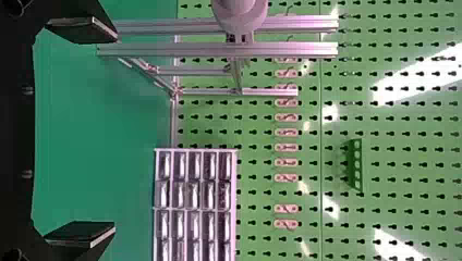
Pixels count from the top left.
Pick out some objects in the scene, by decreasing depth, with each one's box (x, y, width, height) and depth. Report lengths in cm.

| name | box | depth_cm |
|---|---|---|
| green pegboard | [178, 0, 284, 261] | 70.9 |
| aluminum profile frame | [157, 66, 75, 11] | 57.6 |
| aluminum profile frame | [119, 58, 180, 41] | 53.7 |
| aluminum profile frame | [97, 42, 241, 17] | 37.6 |
| aluminum profile frame | [114, 15, 225, 21] | 37.1 |
| white cylindrical device | [211, 0, 57, 35] | 28.3 |

